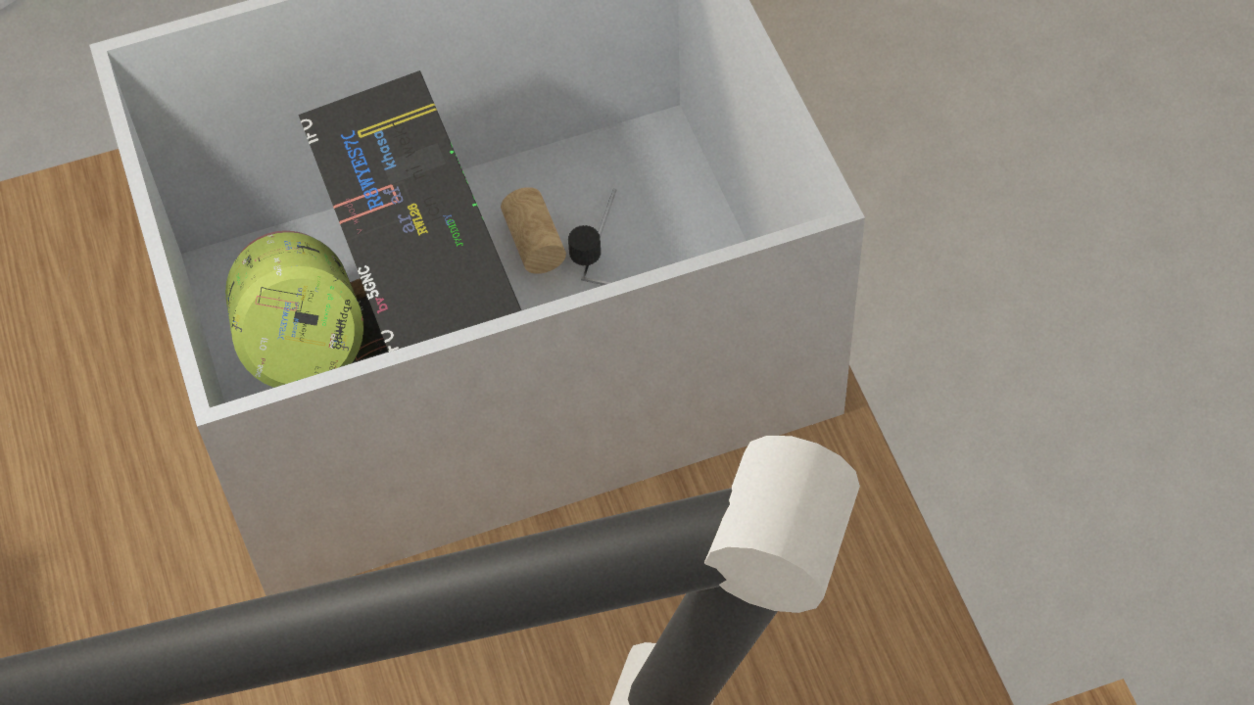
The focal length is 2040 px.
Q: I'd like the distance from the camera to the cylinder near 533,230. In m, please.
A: 1.43
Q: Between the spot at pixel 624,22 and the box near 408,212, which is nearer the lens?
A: box near 408,212
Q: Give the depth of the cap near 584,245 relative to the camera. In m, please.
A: 1.43
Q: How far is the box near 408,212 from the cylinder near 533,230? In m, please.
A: 0.20
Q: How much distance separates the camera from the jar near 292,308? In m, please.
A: 1.21
